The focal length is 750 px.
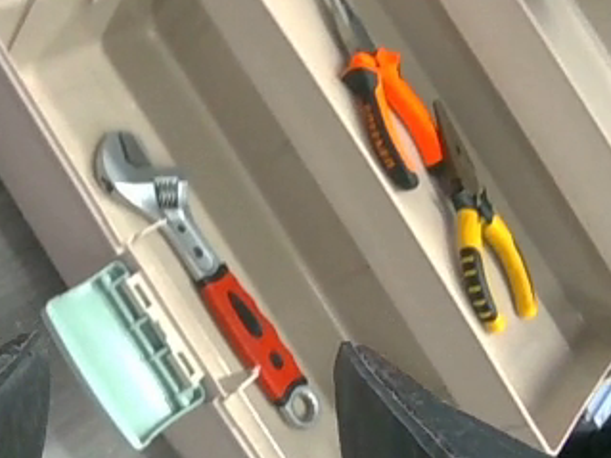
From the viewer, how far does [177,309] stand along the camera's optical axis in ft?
1.69

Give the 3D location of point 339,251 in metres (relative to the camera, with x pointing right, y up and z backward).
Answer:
(0.024, -0.018, -0.583)

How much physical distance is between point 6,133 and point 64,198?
0.06 meters

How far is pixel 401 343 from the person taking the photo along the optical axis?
0.58 m

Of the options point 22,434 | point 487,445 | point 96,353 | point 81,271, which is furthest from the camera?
point 81,271

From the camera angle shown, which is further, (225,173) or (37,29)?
(225,173)

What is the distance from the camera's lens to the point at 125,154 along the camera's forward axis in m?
0.53

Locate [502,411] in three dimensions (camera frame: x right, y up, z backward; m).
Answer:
(0.117, -0.110, -0.465)

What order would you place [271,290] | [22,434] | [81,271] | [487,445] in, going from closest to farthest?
[487,445], [22,434], [81,271], [271,290]

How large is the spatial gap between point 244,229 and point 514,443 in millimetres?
494

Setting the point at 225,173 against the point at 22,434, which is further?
the point at 225,173

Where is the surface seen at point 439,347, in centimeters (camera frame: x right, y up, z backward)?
(8.1, -7.4, -47.5)

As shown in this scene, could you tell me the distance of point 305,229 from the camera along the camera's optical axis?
59.4 cm

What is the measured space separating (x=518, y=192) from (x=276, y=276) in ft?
0.60

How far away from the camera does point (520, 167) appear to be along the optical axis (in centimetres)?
54.5

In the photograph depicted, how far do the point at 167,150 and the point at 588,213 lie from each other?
295mm

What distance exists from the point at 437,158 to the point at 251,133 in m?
0.14

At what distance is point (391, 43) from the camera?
1.818ft

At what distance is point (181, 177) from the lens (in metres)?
0.55

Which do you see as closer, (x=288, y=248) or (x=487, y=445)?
(x=487, y=445)

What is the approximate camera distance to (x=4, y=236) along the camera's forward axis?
466 millimetres

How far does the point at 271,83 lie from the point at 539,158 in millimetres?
195

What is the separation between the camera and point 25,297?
1.511 ft
